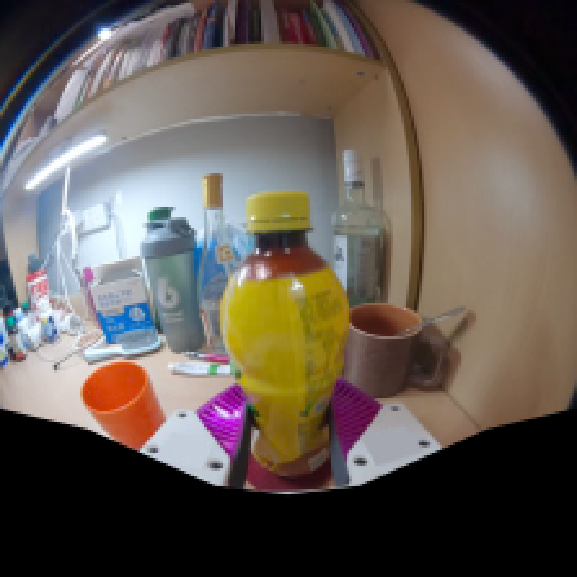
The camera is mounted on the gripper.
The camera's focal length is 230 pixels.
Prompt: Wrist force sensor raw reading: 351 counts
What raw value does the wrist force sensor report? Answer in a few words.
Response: 351 counts

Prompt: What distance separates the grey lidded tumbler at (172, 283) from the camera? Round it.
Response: The depth is 12 in.

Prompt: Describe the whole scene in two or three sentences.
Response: A gripper is at a wooden desk with a yellow-wrapped bottle of dark drink between its jaws. Around it are an orange cup, a brown mug with a utensil in it, a grey shaker, clear glass bottles and a blue-and-white box. A shelf of books runs above, and a bright strip light shines on the left.

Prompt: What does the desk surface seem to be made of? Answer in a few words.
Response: Light-coloured wood

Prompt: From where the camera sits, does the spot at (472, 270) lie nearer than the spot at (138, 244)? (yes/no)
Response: yes

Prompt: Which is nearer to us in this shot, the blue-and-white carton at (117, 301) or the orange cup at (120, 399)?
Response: The closer one is the orange cup.

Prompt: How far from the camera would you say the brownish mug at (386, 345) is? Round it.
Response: Approximately 8 in.

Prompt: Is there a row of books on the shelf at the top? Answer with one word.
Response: Yes

